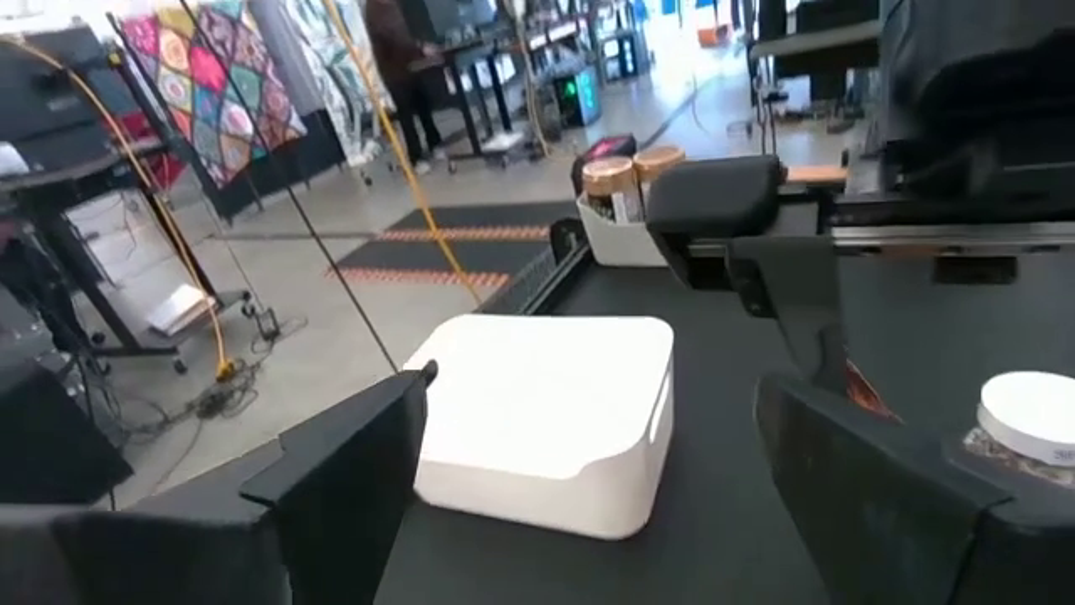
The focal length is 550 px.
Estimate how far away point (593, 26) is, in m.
4.81
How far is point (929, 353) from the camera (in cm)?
41.5
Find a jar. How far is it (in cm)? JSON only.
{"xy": [610, 184], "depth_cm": 61.1}
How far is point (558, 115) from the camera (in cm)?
468.4
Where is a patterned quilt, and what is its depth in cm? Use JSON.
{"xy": [204, 84], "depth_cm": 428.4}
